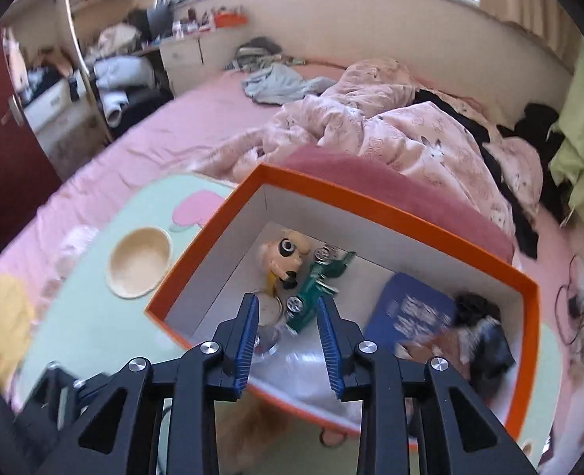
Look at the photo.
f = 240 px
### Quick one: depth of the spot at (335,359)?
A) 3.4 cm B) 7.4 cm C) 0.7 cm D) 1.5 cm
B

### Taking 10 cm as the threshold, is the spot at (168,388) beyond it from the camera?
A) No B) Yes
A

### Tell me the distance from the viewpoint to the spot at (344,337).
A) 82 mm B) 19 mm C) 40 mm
A

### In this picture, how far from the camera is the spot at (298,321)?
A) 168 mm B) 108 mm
A

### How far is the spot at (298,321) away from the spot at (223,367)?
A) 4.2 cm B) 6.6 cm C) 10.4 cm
C

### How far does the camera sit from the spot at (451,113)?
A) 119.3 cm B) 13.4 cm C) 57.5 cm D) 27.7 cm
C

